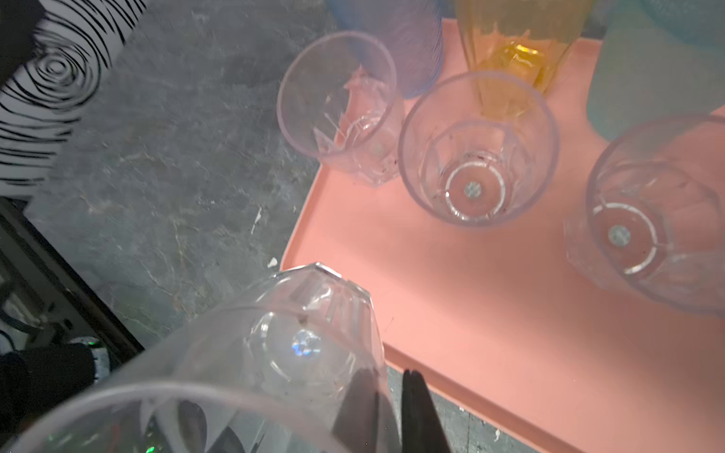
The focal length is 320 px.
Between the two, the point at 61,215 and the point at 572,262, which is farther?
the point at 61,215

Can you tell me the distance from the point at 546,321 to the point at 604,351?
37 millimetres

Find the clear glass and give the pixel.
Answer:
[258,343]

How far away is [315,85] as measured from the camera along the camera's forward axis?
237 millimetres

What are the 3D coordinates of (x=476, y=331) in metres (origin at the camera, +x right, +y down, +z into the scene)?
(0.084, 0.071, 0.235)

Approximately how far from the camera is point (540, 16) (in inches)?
5.45

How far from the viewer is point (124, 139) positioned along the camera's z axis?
0.409m

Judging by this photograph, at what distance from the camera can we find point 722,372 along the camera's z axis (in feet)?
0.601

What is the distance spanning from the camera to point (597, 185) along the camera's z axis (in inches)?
5.77

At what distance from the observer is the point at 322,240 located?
11.42 inches

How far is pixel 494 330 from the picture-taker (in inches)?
9.08

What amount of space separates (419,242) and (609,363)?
0.146 metres

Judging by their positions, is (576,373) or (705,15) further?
(576,373)

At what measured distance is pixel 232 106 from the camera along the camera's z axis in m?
0.359

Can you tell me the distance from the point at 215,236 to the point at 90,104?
0.290m

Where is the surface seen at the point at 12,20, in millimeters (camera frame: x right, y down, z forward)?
(-144, -80, 137)

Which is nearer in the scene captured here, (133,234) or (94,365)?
(94,365)

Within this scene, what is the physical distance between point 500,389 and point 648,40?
0.208 metres
